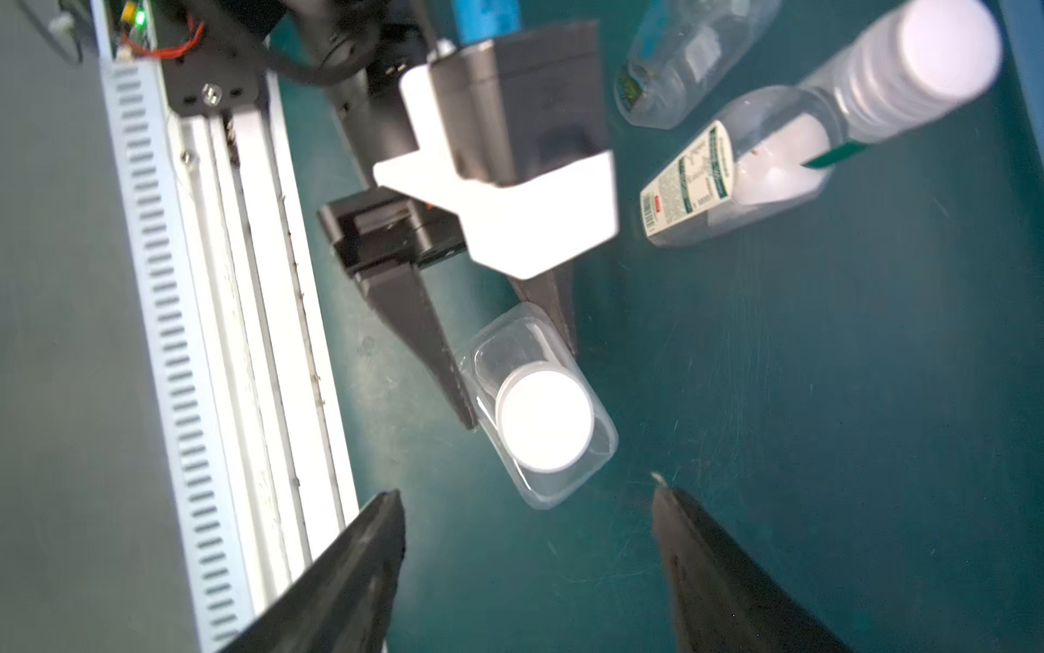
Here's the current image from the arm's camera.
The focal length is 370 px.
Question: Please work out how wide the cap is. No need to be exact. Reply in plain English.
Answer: It's about 4cm across.

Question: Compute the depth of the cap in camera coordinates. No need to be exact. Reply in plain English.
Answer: It's roughly 14cm from the lens.

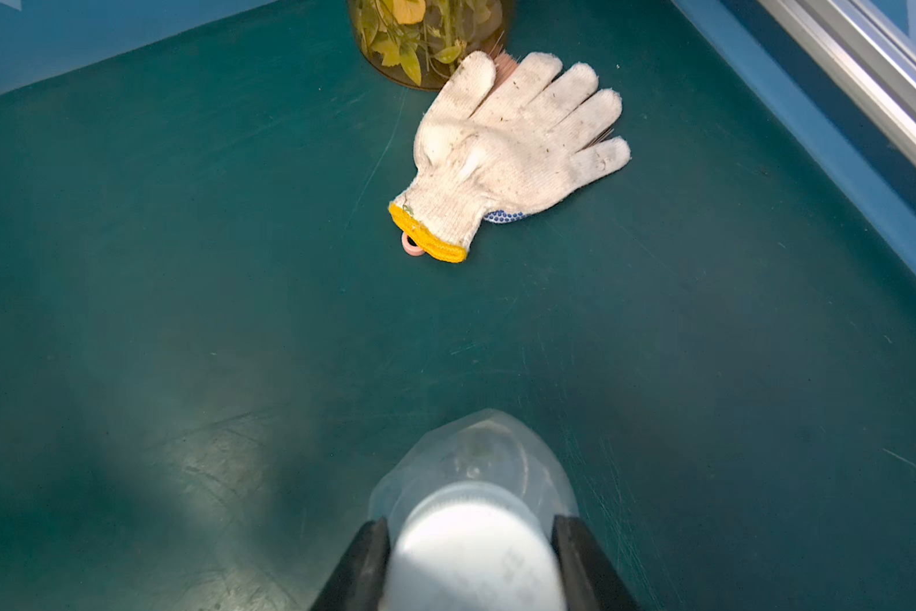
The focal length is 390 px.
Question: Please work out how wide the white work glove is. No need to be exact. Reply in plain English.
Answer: It's about 13cm across.

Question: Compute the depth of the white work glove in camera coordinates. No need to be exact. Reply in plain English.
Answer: It's roughly 30cm from the lens.

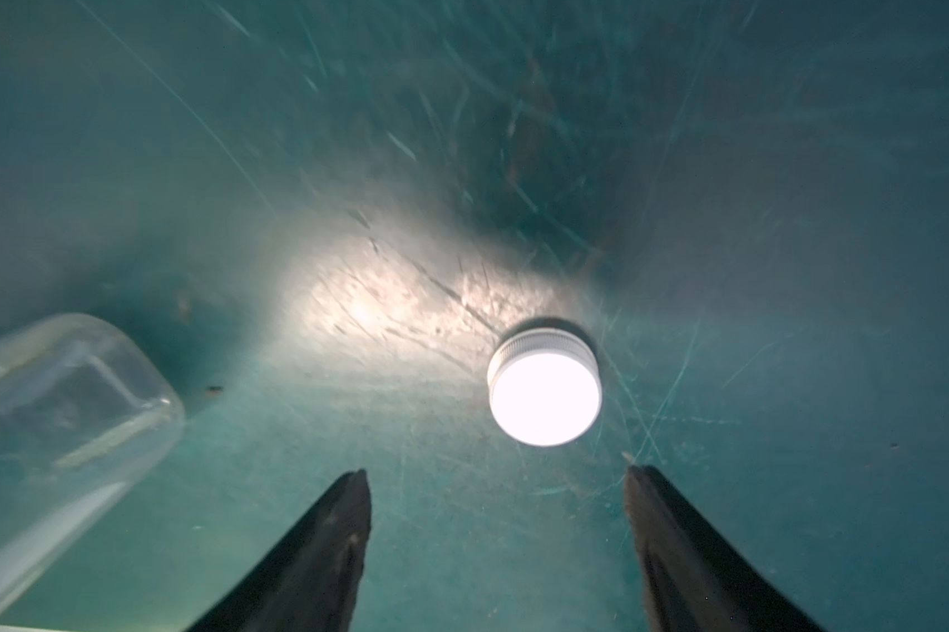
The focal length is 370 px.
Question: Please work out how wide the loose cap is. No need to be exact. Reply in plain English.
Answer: It's about 4cm across.

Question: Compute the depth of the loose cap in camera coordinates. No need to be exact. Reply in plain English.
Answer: It's roughly 13cm from the lens.

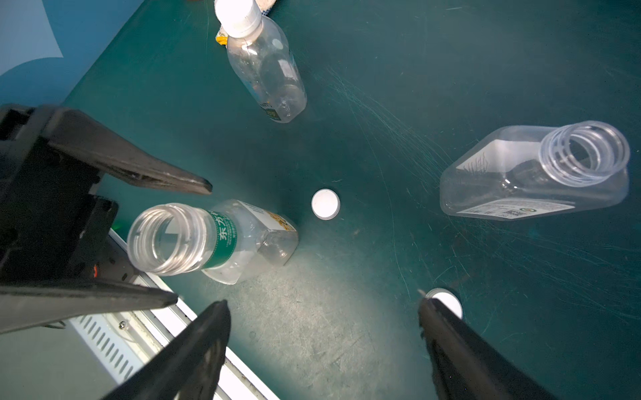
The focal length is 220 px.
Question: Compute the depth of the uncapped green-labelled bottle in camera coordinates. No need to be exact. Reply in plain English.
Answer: It's roughly 16cm from the lens.

